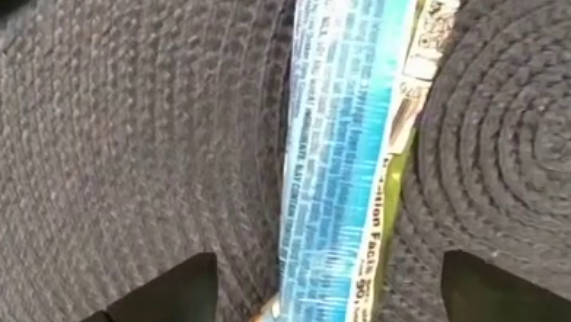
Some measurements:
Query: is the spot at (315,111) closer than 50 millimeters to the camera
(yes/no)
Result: no
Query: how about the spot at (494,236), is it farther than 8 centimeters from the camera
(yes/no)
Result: yes
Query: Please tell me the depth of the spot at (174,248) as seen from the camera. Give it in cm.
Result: roughly 13.7 centimeters
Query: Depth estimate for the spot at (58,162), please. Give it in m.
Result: roughly 0.134 meters
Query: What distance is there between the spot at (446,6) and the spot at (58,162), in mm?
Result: roughly 109 millimeters
